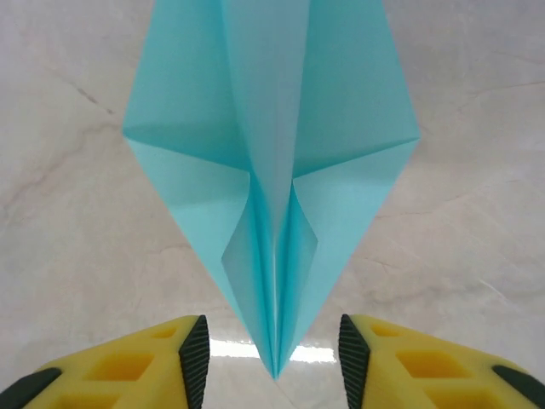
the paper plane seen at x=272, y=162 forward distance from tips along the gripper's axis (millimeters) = 43
